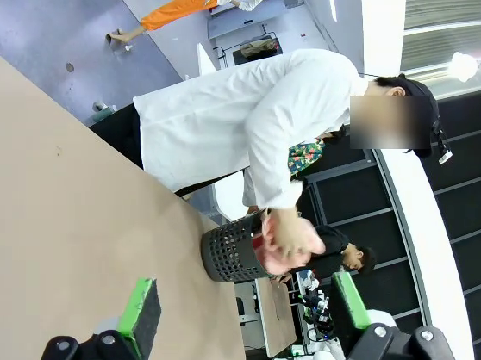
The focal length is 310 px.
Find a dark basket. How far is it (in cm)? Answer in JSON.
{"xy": [228, 255], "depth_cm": 100.3}
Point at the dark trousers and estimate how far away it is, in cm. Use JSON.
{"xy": [119, 128], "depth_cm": 88.6}
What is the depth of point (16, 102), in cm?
42.4
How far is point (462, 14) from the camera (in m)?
2.86
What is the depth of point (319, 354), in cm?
183.3
